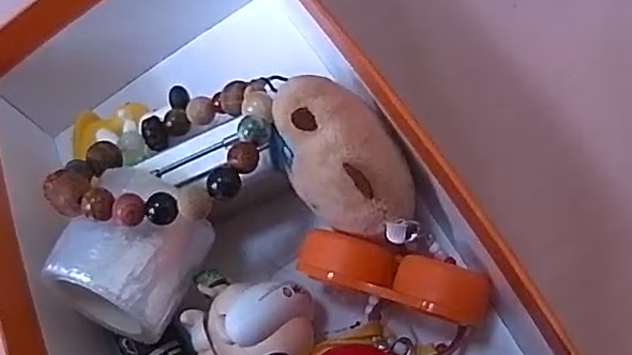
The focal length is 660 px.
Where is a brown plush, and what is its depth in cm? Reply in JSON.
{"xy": [344, 150], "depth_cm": 17.3}
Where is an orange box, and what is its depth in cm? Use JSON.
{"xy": [1, 267], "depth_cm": 19.5}
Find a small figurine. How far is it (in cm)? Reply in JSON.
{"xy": [253, 321], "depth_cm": 18.6}
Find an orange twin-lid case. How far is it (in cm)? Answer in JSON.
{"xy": [392, 278], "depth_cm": 18.4}
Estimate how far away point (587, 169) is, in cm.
19.6
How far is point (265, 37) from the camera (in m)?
0.270
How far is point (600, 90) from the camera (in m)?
0.204
